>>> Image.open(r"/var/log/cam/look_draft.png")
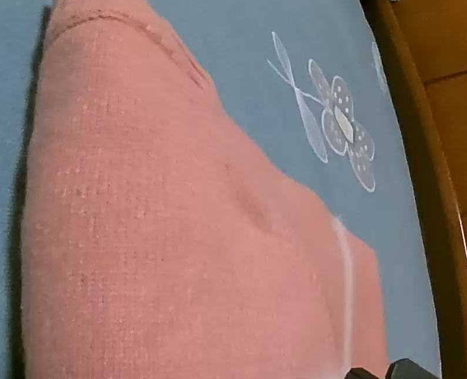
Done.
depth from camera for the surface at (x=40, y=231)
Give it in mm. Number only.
108
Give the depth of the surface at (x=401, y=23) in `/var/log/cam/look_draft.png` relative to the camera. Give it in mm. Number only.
802
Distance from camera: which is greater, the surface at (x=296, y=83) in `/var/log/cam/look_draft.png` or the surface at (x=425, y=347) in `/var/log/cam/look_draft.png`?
surface at (x=425, y=347) in `/var/log/cam/look_draft.png`
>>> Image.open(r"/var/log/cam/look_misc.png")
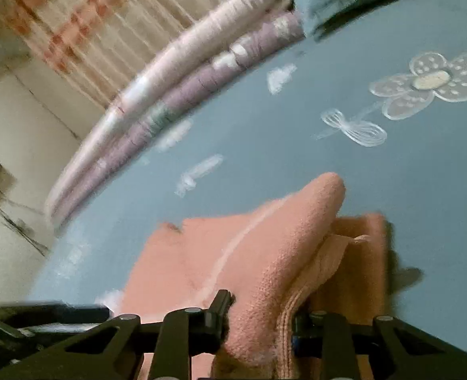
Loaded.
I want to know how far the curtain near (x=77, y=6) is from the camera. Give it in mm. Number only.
2026
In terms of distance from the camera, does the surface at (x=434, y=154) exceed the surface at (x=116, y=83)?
Nope
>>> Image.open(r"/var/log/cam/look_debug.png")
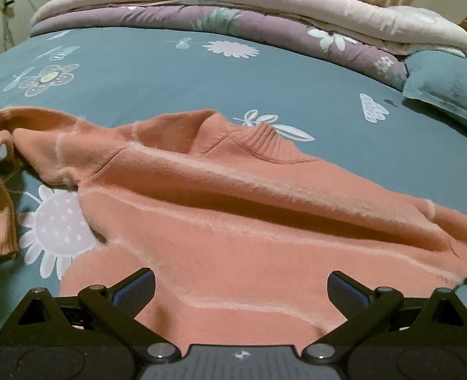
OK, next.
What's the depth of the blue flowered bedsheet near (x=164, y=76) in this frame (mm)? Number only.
501
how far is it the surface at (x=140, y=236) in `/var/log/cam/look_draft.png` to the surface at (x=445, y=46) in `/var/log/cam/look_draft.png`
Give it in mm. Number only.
829
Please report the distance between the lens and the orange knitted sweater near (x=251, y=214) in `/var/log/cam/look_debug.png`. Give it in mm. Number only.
272
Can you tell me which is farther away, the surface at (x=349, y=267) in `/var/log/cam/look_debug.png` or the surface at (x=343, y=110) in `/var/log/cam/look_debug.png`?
surface at (x=343, y=110) in `/var/log/cam/look_debug.png`
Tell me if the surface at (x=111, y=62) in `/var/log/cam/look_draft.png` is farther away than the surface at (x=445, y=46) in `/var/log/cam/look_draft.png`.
Nope
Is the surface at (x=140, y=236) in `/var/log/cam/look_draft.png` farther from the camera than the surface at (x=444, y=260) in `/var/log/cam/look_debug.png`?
Nope
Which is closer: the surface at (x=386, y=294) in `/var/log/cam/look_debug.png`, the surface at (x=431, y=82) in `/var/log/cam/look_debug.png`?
surface at (x=386, y=294) in `/var/log/cam/look_debug.png`
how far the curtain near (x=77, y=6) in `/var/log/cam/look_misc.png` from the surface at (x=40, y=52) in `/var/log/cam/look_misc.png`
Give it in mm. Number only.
637
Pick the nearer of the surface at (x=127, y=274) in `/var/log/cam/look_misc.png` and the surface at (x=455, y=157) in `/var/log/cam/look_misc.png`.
surface at (x=455, y=157) in `/var/log/cam/look_misc.png`
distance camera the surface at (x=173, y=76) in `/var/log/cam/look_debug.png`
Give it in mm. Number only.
507
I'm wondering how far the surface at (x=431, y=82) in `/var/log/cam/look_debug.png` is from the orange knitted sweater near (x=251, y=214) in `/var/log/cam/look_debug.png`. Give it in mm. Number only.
646
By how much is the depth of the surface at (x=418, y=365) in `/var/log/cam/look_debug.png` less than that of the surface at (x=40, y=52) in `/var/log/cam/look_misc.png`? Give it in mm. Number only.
2252
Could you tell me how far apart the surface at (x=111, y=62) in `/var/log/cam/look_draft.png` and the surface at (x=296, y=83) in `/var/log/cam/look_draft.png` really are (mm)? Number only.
275
